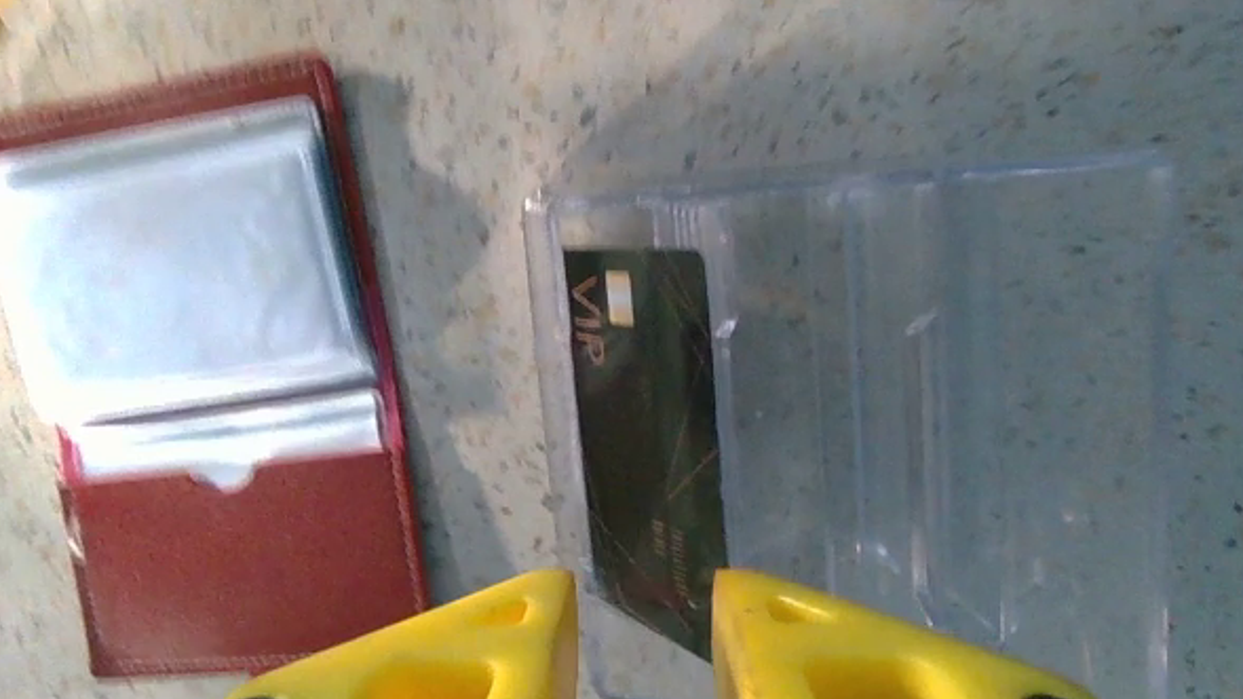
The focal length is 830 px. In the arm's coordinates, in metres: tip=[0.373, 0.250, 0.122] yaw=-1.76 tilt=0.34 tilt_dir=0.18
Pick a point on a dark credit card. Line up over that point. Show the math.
Dark credit card: pixel (640, 423)
Where the gripper would land: (687, 429)
Gap right in the picture ≈ -0.010 m
Gap up in the picture ≈ -0.001 m
Picture right, in the arm's axes = (cos(yaw), sin(yaw)) = (cos(-1.76), sin(-1.76)) = (-0.188, -0.982)
Picture up, in the arm's axes = (-sin(yaw), cos(yaw)) = (0.982, -0.188)
Move = gap right * picture right + gap up * picture up = -0.010 * (-0.188, -0.982) + (-0.001) * (0.982, -0.188) = (0.001, 0.010) m
Goal = tip + move = (0.373, 0.250) + (0.001, 0.010) = (0.374, 0.260) m
Distance to move = sqrt(0.001^2 + 0.010^2) = 0.010 m
Lined up already (within 0.02 m)? 0.010 < 0.02, so yes
